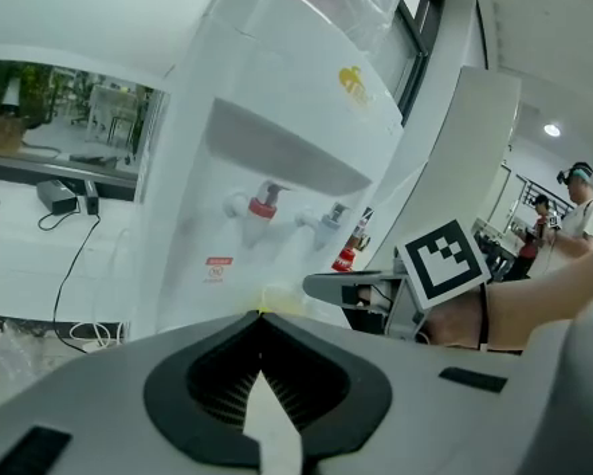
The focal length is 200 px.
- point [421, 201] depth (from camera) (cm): 123.6
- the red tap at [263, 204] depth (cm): 17.1
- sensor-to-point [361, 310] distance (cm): 23.2
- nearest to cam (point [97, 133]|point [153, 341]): point [153, 341]
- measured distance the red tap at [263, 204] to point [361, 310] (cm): 16.6
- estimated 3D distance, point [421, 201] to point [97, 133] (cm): 174.3
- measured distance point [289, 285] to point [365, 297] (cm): 15.8
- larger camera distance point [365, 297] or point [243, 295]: point [243, 295]
